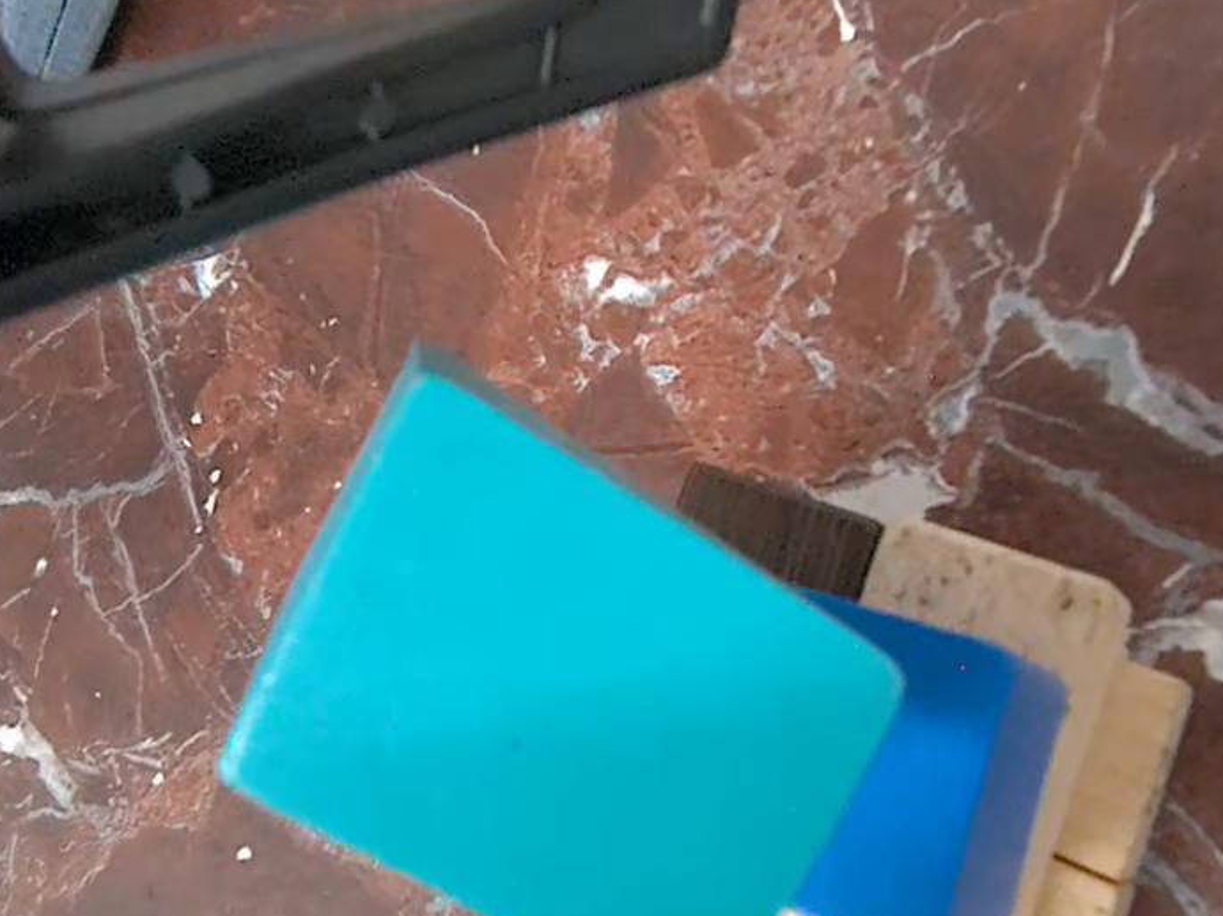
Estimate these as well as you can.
(1) What size is the teal wooden block along its longest edge (inches)?
Solution: About 1.6 inches.
(2) 2.5 inches of clearance, enough for the teal wooden block? Return a boolean.
Solution: True
